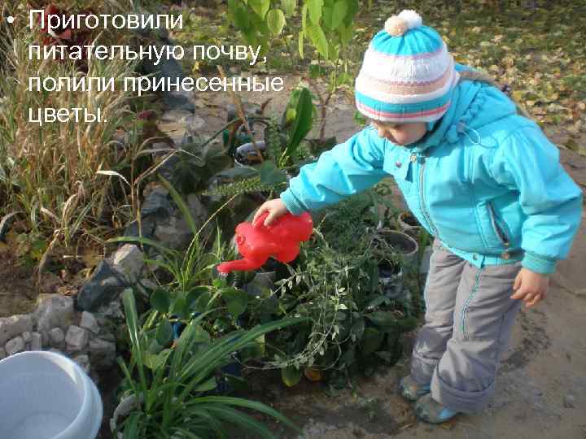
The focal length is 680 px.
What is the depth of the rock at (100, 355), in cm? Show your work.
Endpoints: (101, 338), (101, 370)
Physical size: about 10.5 cm
Apparent size = 370 - 338 = 32 px
Distance = focal length * physical size / apparent size = 680 * 10.5 / 32 = 223.1 cm
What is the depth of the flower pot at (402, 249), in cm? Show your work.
Endpoints: (383, 228), (412, 265)
Physical size: about 19.0 cm
Apparent size = sqrt((412 - 383)^2 + (265 - 228)^2) = 47 px
Distance = focal length * physical size / apparent size = 680 * 19.0 / 47 = 274.9 cm
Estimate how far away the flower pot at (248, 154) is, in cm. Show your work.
Endpoints: (234, 153), (265, 153)
Physical size: about 14.2 cm
Apparent size = 265 - 234 = 31 px
Distance = focal length * physical size / apparent size = 680 * 14.2 / 31 = 311.5 cm
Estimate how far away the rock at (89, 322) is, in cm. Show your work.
Endpoints: (80, 318), (100, 328)
Physical size: about 7.4 cm
Apparent size = sqrt((100 - 80)^2 + (328 - 318)^2) = 22 px
Distance = focal length * physical size / apparent size = 680 * 7.4 / 22 = 228.7 cm
